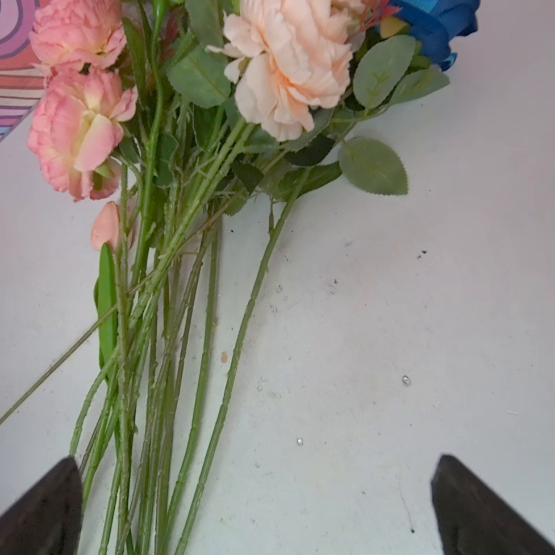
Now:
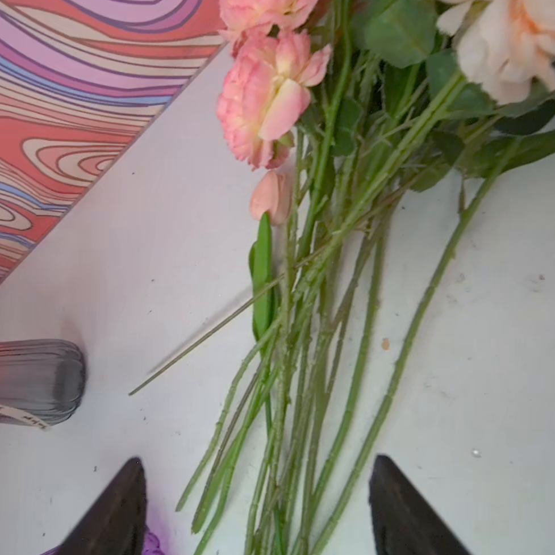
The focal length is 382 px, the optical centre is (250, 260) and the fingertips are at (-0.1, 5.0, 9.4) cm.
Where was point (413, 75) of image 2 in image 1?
[219, 114]
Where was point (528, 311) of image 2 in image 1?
[328, 311]
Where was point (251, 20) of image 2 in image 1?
[61, 56]
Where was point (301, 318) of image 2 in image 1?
[140, 343]
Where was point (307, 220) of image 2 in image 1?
[138, 247]
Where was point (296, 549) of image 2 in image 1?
out of view
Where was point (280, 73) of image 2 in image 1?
[91, 108]
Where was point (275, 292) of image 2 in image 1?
[117, 320]
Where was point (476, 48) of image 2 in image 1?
[247, 95]
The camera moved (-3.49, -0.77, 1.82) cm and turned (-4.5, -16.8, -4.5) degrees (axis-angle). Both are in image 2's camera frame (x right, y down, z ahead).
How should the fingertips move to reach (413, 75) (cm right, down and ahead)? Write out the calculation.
In image 1: (219, 114)
Lens distortion: small
With the camera's turn undone = (219, 114) rotated by (4.5, 16.8, 4.5) degrees = (347, 77)
Shift in x = 347 - 413 = -66 px
Pixels from centre = 347 - 250 = 97 px
Depth = (focal length × move right - pixels from centre × move ahead) / shift = (382 × (-3.49) - 97 × 1.82) / (-66) = (-1333.18 - 176.54) / (-66) = -1509.72 / (-66) = 22.9 cm
Right of the camera ≈ 9.8 cm
Down from the camera ≈ -10.5 cm
Offset = (right, down, depth) - fingertips = (9.8, -10.5, 22.9) - (-0.1, 5.0, 9.4) = (9.9, -15.5, 13.5) cm
Would the fingertips close on that exact spot? no
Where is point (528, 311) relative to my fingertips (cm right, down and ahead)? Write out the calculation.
In image 1: (328, 311)
Lens distortion: small
With the camera's turn undone = (328, 311) rotated by (4.5, 16.8, 4.5) degrees = (451, 296)
Shift in x = 451 - 528 = -77 px
Pixels from centre = 451 - 250 = 201 px
Depth = (focal length × move right - pixels from centre × move ahead) / shift = (382 × (-3.49) - 201 × 1.82) / (-77) = (-1333.18 - 365.82) / (-77) = -1699 / (-77) = 22.1 cm
Right of the camera ≈ 16.2 cm
Down from the camera ≈ 2.8 cm
Offset = (right, down, depth) - fingertips = (16.2, 2.8, 22.1) - (-0.1, 5.0, 9.4) = (16.3, -2.2, 12.7) cm
Would the fingertips close on that exact spot? no
